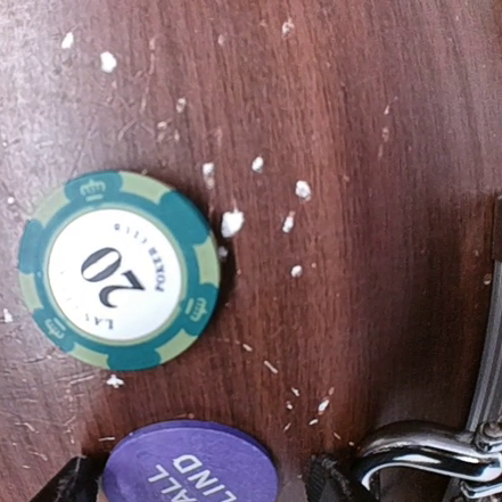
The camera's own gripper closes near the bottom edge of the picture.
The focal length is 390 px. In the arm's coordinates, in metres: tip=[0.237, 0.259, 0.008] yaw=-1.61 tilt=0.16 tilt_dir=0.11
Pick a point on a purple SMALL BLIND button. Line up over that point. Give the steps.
Purple SMALL BLIND button: at (186, 480)
Spot straight below the gripper: (202, 477)
Offset right in the picture ≈ -0.004 m
Offset up in the picture ≈ 0.002 m
Picture right, in the arm's axes = (cos(yaw), sin(yaw)) = (cos(-1.61), sin(-1.61)) = (-0.039, -0.999)
Picture up, in the arm's axes = (-sin(yaw), cos(yaw)) = (0.999, -0.039)
Move = offset right × picture right + offset up × picture up = -0.004 × (-0.039, -0.999) + 0.002 × (0.999, -0.039) = (0.002, 0.004) m
New position = tip + move = (0.237, 0.259) + (0.002, 0.004) = (0.239, 0.263) m
Distance to move = √(0.002² + 0.004²) = 0.004 m
Lined up to begin with (within 0.02 m)? 0.004 < 0.02, so yes
